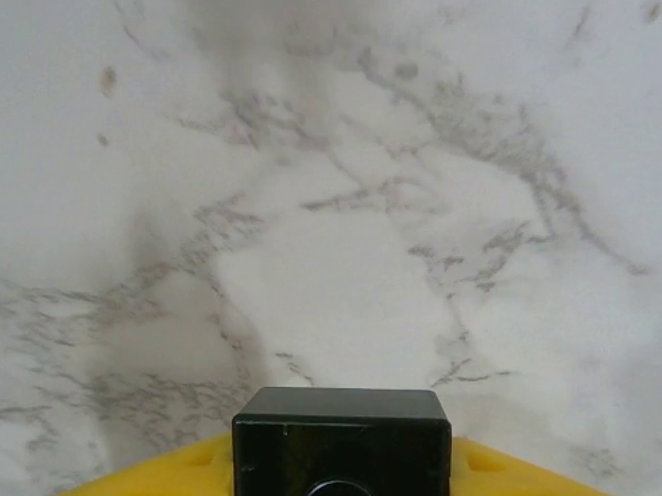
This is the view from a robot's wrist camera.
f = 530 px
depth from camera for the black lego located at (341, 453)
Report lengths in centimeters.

It's 7.6 centimeters away.

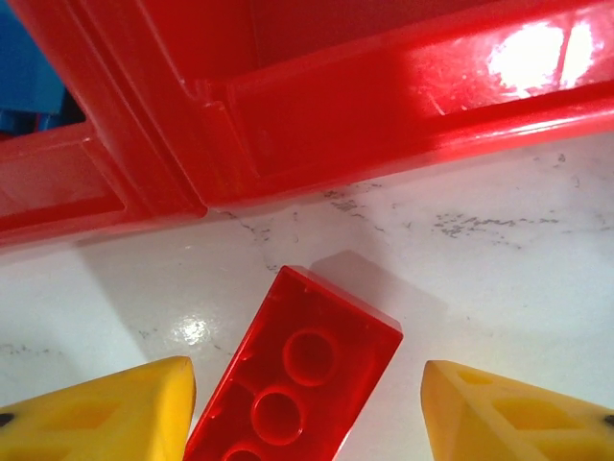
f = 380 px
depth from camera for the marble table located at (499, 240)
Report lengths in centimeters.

It's 10.1 centimeters away.

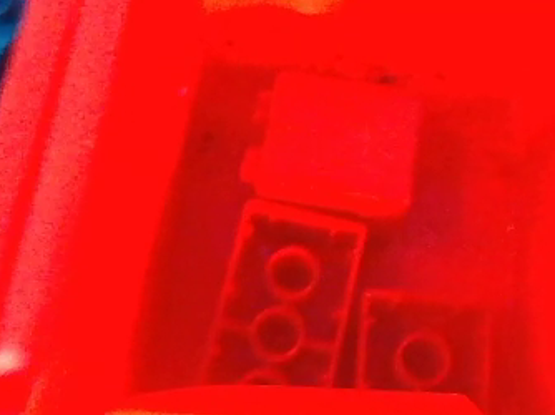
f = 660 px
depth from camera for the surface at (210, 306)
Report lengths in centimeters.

It's 17.3 centimeters away.

